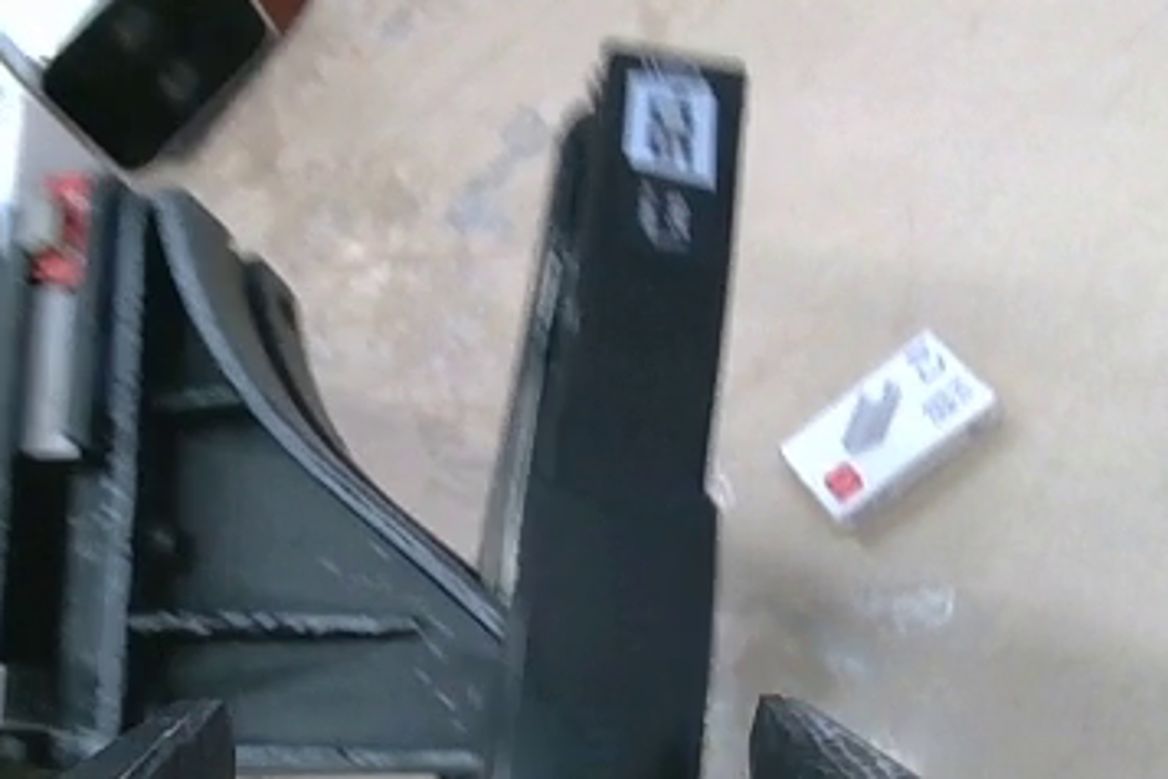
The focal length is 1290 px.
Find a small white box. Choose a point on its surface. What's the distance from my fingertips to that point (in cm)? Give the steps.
Where the fingertips would meet: pixel (485, 728), depth ≈ 14.9 cm
Small white box: pixel (911, 414), depth ≈ 35.5 cm
Forward = object depth − fingertip depth = 35.5 − 14.9 = 20.6 cm
Right of the fingertips ≈ 11.6 cm
Down from the fingertips ≈ -6.2 cm
Distance = √(forward² + right² + down²) = √(20.6² + 11.6² + (-6.2)²) = 24.4 cm
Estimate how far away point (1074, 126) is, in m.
0.38
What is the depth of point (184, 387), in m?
0.21
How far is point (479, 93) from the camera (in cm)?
51.4
